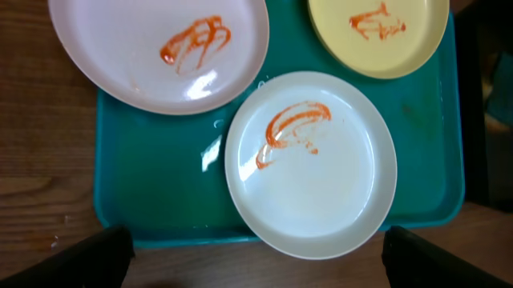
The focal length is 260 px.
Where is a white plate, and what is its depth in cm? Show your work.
Location: (313, 199)
Edge pixels: (311, 72), (311, 258)
Size in the image = 258 - 72 = 186 px
Physical size: about 19.0 cm
Distance = focal length * physical size / size in the image = 260 * 19.0 / 186 = 26.6 cm
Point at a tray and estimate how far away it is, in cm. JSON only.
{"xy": [163, 195], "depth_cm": 24.5}
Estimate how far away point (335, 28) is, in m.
0.30
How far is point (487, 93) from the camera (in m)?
0.34
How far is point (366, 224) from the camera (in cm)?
27.9
